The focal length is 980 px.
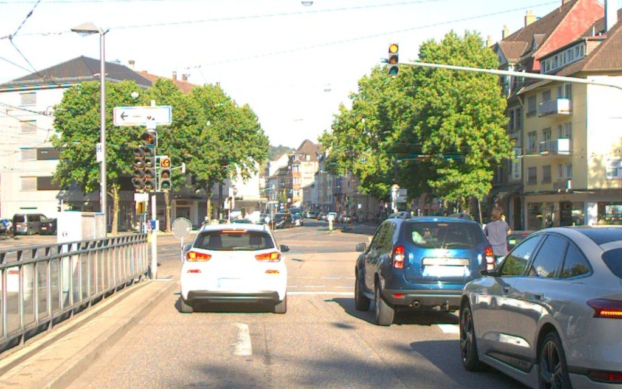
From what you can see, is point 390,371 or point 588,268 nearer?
point 588,268

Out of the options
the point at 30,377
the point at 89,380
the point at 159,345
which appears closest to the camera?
the point at 30,377

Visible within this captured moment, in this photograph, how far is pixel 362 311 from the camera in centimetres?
1713

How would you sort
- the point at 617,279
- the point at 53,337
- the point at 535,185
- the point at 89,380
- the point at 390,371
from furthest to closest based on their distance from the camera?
the point at 535,185 > the point at 53,337 > the point at 390,371 > the point at 89,380 > the point at 617,279

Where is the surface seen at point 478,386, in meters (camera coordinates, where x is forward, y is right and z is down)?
(9.32, 1.59, 1.74)

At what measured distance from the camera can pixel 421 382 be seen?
31.1ft

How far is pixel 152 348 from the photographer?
11.7 m

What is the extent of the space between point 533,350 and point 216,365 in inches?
146

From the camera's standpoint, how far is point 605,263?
732cm

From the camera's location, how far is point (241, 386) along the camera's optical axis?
8969mm

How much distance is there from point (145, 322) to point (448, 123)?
200ft

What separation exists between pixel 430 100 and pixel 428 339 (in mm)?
62076

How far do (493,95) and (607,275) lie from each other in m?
68.0

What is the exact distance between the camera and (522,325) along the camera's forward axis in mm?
8498

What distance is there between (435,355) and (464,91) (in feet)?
210

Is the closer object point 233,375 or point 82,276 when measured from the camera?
point 233,375

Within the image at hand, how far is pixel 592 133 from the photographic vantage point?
2712 inches

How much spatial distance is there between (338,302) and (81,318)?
22.4ft

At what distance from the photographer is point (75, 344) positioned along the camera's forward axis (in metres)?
11.0

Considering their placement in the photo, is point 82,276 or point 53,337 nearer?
point 53,337

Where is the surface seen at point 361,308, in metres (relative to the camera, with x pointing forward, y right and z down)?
(17.44, 0.90, 1.93)

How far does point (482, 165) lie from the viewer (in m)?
77.6

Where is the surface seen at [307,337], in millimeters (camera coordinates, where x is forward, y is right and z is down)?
(13040, -43, 1812)
